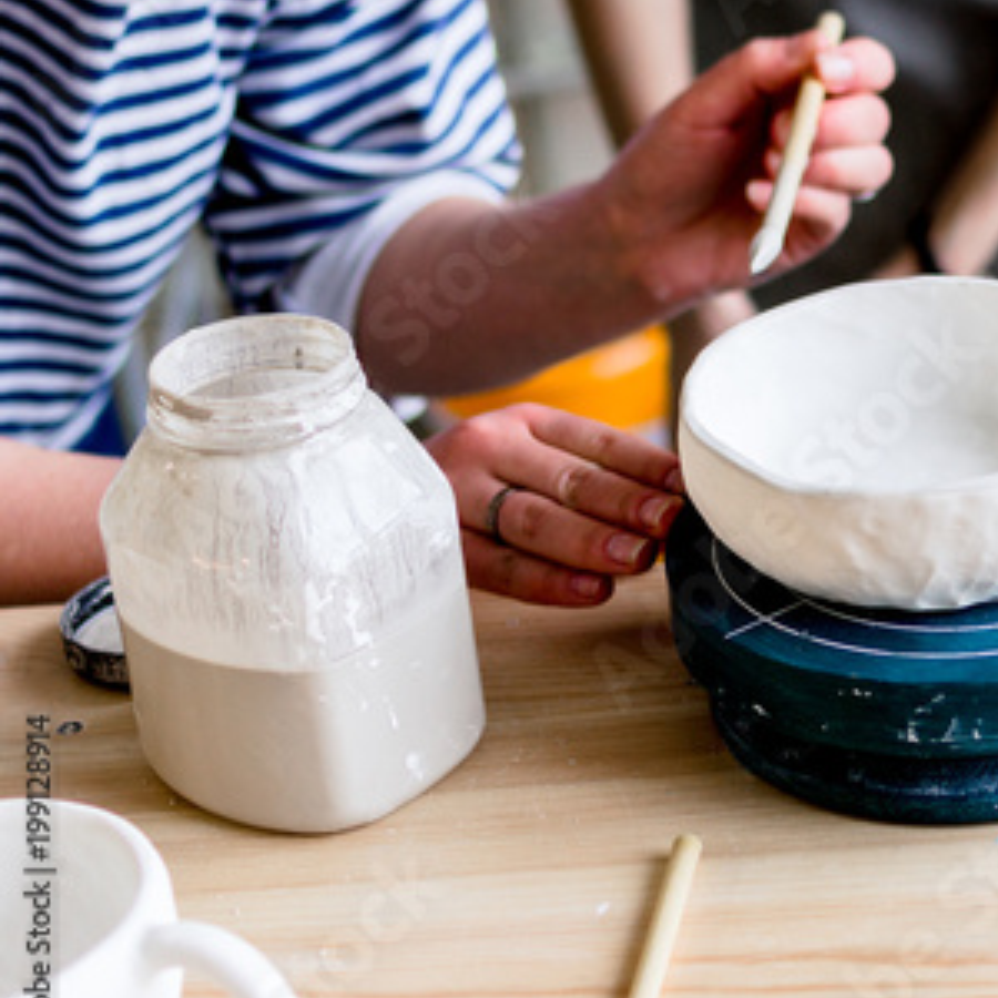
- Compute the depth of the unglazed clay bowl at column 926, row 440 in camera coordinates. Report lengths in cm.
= 100.5
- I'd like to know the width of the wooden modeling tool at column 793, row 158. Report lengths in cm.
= 0.8
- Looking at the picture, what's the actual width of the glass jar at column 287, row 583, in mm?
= 114
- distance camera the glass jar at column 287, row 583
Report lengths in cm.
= 85.1
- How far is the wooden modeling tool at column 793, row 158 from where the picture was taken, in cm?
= 105.3
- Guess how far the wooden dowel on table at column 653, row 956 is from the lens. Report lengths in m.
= 0.826
